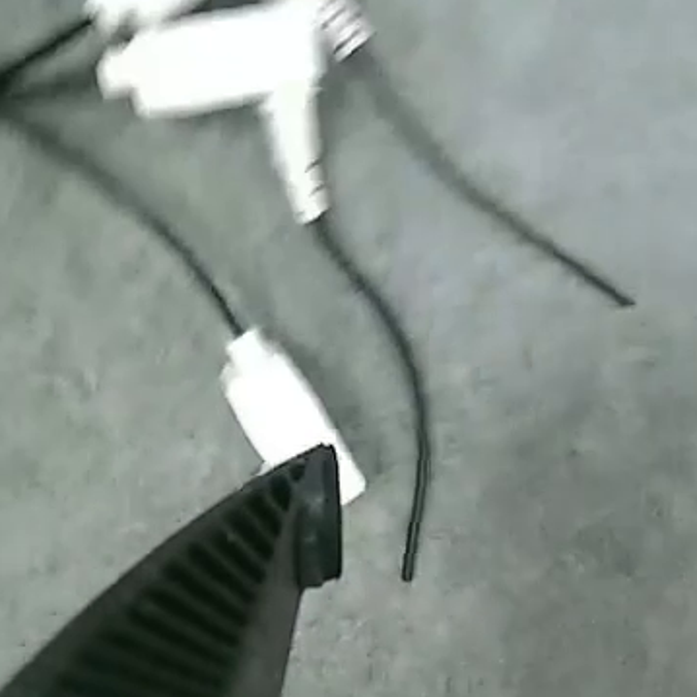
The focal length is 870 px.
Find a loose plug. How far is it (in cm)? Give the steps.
Location: (276, 400)
Edges: (252, 443), (320, 402)
Size in pixels = sqrt((320 - 252)^2 + (443 - 402)^2) = 79 px
Physical size ≈ 2.4 cm
Depth = focal length * physical size / size in pixels = 870 * 2.4 / 79 = 26.4 cm
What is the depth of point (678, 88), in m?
0.31
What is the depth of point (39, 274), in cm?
25.0
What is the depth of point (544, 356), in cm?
30.2
